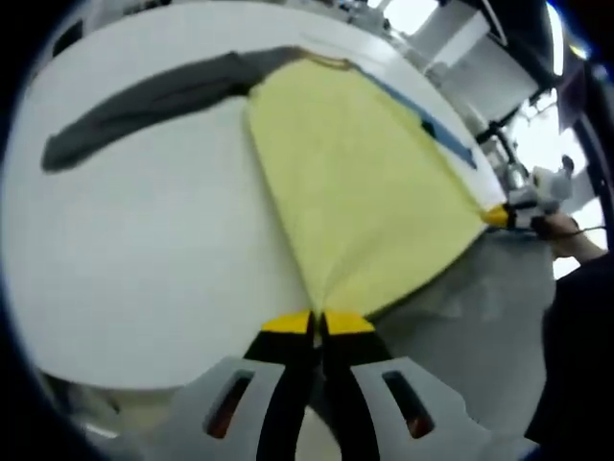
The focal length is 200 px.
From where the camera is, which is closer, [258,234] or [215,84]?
[258,234]

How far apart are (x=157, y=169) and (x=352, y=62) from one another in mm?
457

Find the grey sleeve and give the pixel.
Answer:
(144,100)

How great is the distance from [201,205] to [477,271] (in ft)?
1.284

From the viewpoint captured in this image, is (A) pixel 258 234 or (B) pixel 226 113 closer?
(A) pixel 258 234

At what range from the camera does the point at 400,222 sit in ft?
0.621

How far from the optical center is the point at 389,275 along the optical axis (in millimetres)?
162

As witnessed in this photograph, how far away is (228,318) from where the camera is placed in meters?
0.118

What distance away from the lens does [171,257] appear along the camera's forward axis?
11.5 centimetres

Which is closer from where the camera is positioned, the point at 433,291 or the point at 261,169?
the point at 261,169

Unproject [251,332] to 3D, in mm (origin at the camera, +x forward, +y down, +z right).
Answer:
(120, 72, -43)

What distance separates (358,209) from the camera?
17.2cm

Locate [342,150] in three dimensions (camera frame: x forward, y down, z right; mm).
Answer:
(194, -76, 27)

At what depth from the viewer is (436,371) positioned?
0.536 ft

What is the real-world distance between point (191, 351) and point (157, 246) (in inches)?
2.98

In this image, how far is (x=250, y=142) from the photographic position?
0.172 m

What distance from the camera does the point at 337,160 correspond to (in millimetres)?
185

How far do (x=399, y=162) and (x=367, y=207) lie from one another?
10.3 cm
